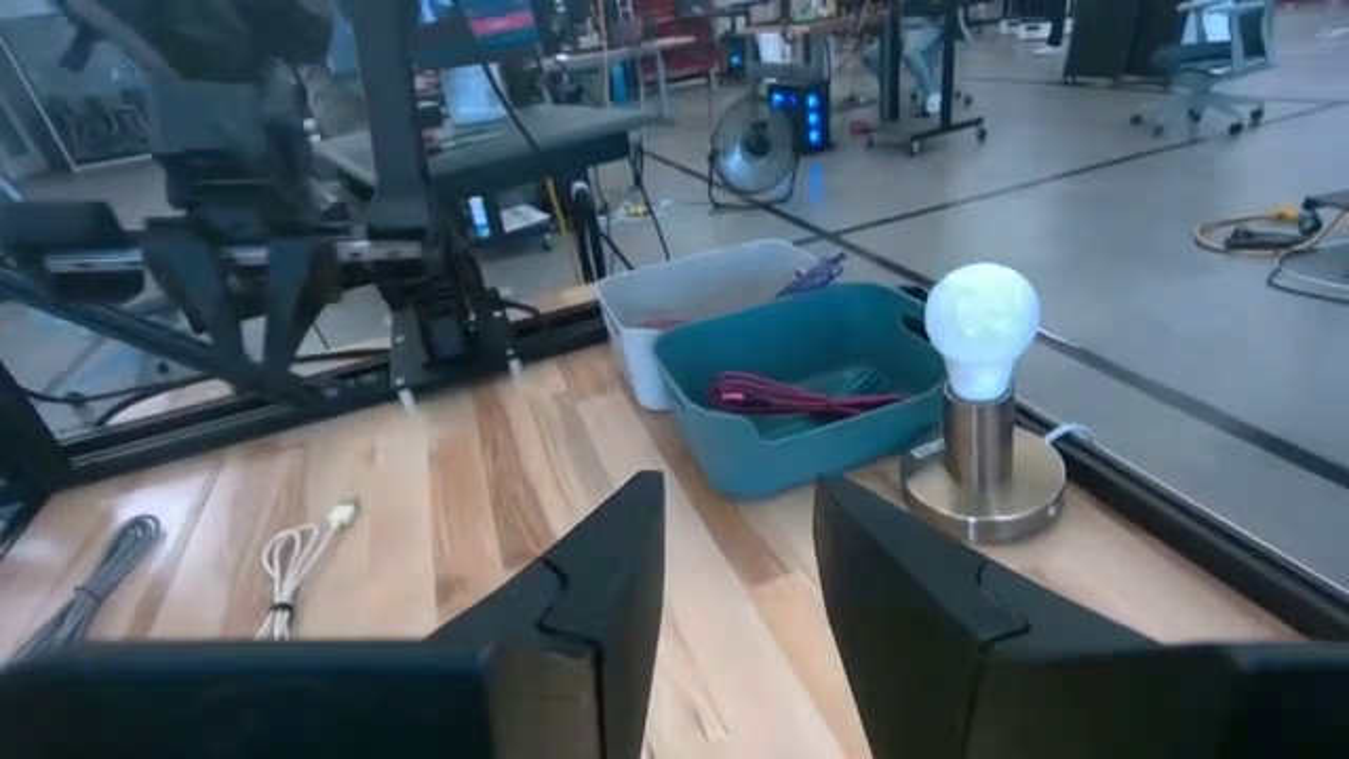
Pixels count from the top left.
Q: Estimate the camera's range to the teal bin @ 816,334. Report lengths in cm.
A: 56.7 centimeters
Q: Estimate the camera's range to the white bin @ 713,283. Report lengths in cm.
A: 67.5 centimeters
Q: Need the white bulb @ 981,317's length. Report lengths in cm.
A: 7.8 centimeters
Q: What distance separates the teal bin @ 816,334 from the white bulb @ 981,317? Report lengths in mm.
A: 211 millimeters
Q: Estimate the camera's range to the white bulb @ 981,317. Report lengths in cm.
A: 36.1 centimeters
